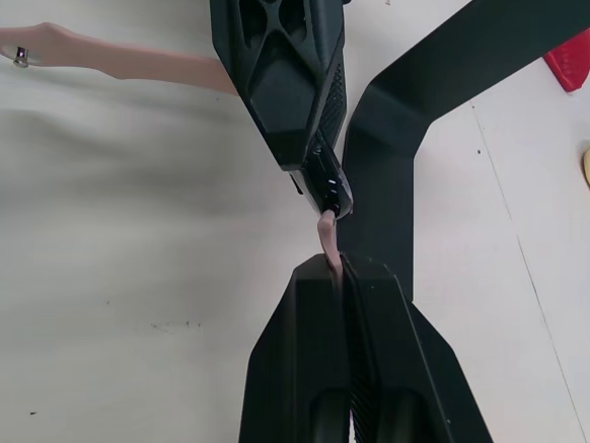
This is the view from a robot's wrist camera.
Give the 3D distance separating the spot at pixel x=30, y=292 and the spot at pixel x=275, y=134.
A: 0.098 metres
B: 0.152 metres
A
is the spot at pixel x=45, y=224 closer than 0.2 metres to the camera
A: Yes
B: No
A
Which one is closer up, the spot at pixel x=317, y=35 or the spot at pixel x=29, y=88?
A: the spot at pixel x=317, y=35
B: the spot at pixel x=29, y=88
A
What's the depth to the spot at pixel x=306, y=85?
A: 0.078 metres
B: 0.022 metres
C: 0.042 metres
A
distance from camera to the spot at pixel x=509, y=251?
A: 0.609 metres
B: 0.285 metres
B
